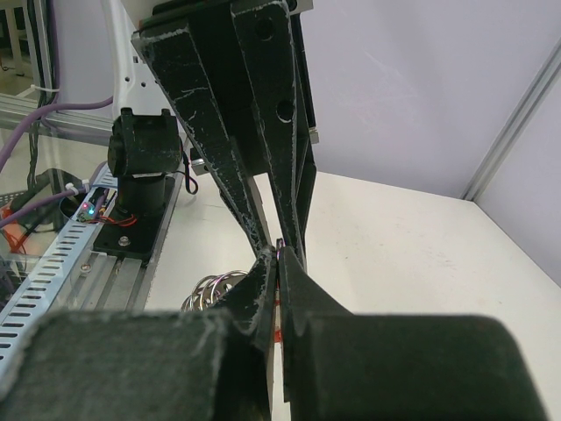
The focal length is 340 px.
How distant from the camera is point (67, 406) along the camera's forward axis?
29mm

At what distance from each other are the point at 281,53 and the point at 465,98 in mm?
782

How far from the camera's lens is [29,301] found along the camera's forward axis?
13.60 inches

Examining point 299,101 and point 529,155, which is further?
point 529,155

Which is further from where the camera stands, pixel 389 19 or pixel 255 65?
pixel 389 19

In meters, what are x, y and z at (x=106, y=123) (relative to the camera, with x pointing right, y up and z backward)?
(-0.368, 0.188, -0.710)

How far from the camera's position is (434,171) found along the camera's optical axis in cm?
87.2

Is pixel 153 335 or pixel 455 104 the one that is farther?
pixel 455 104

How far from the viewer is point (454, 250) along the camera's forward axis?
0.637 m

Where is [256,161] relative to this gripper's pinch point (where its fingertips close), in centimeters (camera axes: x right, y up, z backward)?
(-1.2, 4.5, -3.1)

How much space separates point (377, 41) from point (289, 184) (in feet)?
2.145

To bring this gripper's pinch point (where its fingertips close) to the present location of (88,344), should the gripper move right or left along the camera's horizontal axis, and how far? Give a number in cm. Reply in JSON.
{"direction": "left", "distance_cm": 1.7}

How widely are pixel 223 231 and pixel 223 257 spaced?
57 millimetres

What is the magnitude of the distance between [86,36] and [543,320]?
0.932 metres

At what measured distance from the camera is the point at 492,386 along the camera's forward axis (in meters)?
0.030

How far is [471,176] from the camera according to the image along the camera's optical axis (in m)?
0.891

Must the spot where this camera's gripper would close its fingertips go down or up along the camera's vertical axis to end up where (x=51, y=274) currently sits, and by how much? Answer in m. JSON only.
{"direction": "down", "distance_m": 0.051}

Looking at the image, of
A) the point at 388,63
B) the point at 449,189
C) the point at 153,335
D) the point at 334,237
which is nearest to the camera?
the point at 153,335

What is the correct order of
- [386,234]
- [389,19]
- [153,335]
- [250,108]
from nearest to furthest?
[153,335], [250,108], [386,234], [389,19]

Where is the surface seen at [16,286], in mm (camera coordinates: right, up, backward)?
(-284, -78, -361)

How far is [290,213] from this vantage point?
157 mm

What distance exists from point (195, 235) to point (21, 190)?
0.299 m

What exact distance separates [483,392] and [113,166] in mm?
459

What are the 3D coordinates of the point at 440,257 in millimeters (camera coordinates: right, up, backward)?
(284, -79, -607)

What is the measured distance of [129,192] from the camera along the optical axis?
0.459 meters

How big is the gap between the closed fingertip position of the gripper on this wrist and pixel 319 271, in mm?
355

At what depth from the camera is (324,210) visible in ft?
2.108
